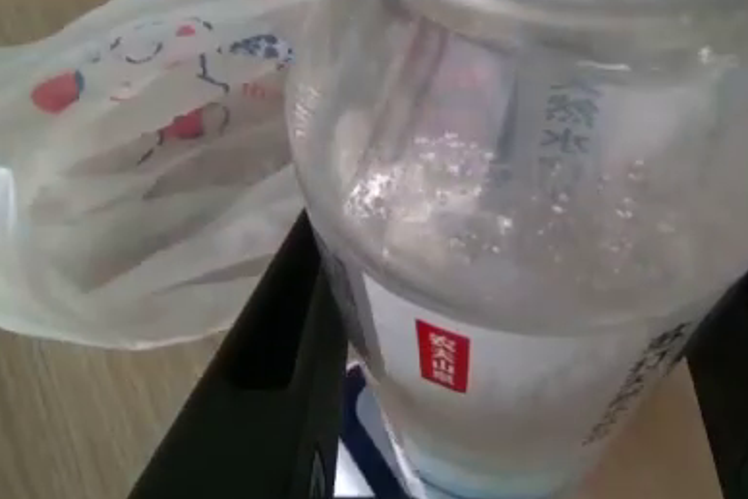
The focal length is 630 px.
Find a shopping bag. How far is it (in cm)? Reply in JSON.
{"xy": [82, 173], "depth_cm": 38.4}
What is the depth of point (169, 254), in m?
0.379
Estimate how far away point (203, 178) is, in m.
0.430
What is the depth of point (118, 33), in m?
0.353
